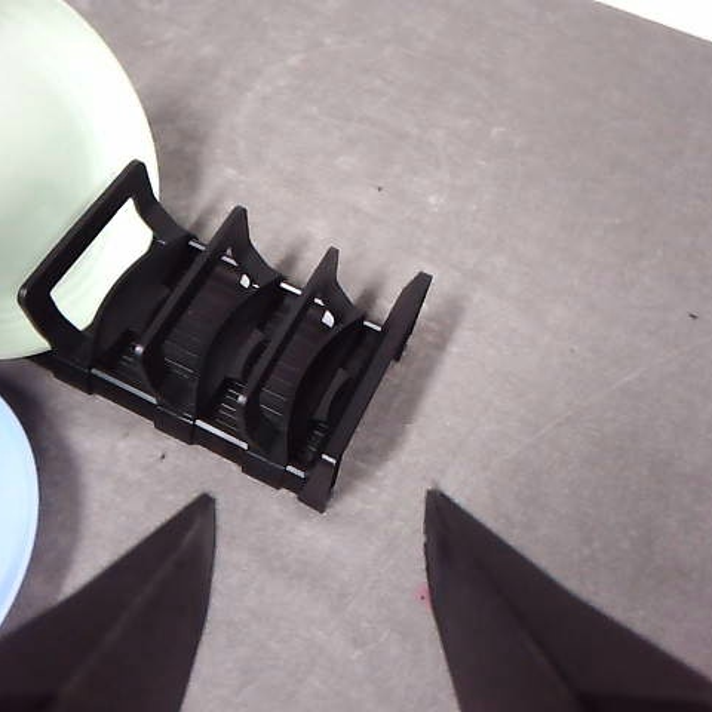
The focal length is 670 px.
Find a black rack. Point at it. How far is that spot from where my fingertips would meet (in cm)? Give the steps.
Where the fingertips would meet: at (324, 514), depth ≈ 12.3 cm
Black rack: at (258, 370), depth ≈ 31.7 cm
Ahead = object depth - fingertip depth = 31.7 - 12.3 = 19.4 cm
Right of the fingertips ≈ -3.0 cm
Down from the fingertips ≈ -2.2 cm
Straight-line distance = √(ahead² + right² + down²) = √(19.4² + (-3.0)² + (-2.2)²) = 19.8 cm
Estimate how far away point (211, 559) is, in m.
0.115
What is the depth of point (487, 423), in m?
0.396
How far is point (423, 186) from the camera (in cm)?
47.8
